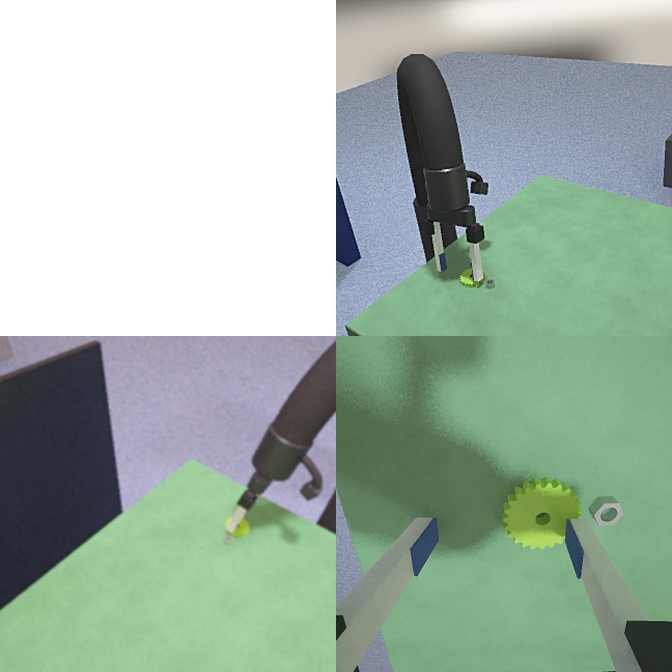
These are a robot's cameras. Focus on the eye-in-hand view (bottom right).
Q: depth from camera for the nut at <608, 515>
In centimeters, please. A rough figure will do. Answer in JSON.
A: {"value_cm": 16}
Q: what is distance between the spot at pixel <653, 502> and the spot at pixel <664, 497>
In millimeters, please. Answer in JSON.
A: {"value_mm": 7}
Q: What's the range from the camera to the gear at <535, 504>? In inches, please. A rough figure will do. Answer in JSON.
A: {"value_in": 6}
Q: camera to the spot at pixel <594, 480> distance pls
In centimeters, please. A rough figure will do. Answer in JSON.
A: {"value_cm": 15}
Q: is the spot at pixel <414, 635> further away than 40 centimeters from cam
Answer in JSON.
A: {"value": false}
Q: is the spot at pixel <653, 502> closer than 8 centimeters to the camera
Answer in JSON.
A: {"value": false}
